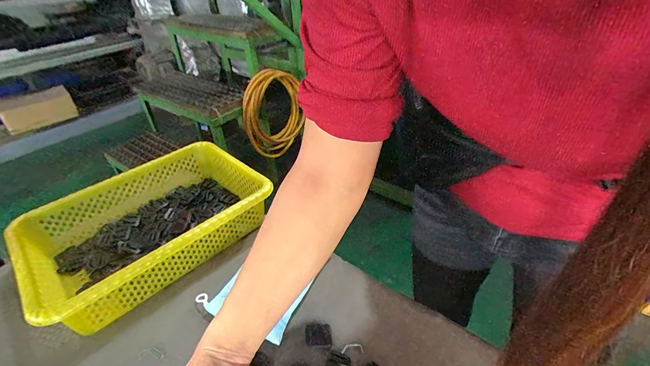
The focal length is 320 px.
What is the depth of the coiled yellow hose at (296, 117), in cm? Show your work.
Endpoints: (272, 68), (272, 158)
Physical size: about 41.1 cm
Apparent size = 158 - 68 = 90 px
Depth = focal length * physical size / apparent size = 320 * 41.1 / 90 = 146.1 cm
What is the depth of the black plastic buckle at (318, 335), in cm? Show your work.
Endpoints: (305, 335), (331, 335)
Physical size: about 3.5 cm
Apparent size = 331 - 305 = 26 px
Depth = focal length * physical size / apparent size = 320 * 3.5 / 26 = 43.1 cm
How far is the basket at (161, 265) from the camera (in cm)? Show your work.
Endpoints: (18, 289), (272, 183)
Physical size: about 47.2 cm
Apparent size = sqrt((272 - 18)^2 + (289 - 183)^2) = 275 px
Depth = focal length * physical size / apparent size = 320 * 47.2 / 275 = 54.9 cm
